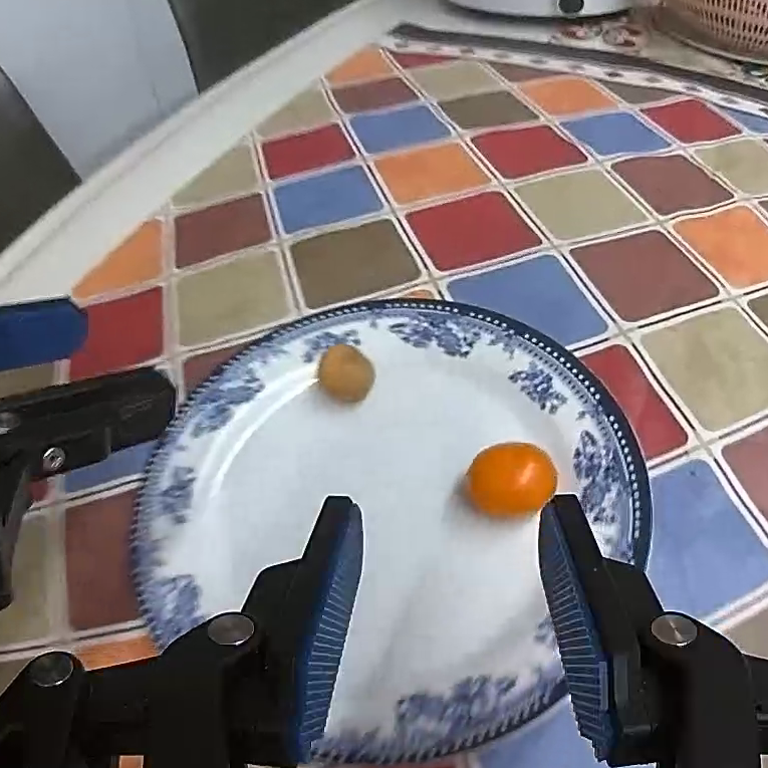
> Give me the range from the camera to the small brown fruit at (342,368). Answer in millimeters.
approximately 281 mm
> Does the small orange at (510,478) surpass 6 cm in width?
no
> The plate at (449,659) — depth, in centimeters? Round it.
approximately 21 cm
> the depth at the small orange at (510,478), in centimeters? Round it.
approximately 23 cm
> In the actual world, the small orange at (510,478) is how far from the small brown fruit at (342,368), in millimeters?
approximately 96 mm
